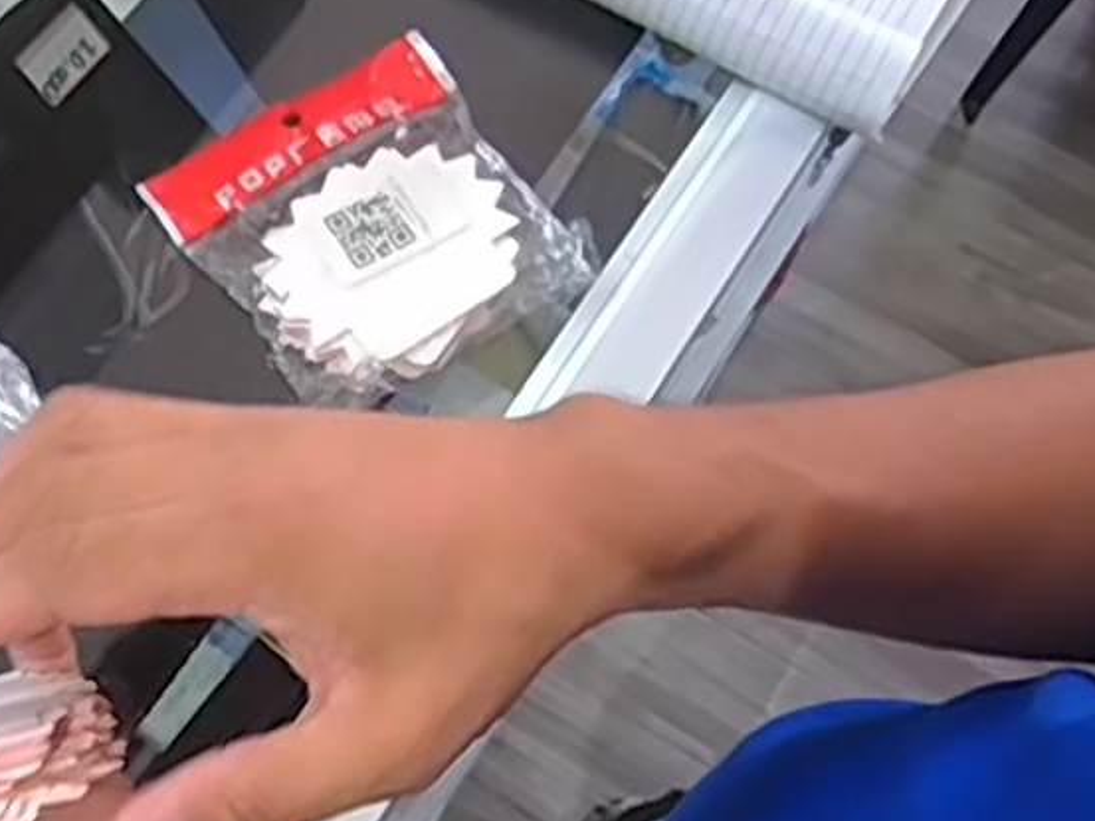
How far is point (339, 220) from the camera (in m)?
0.42
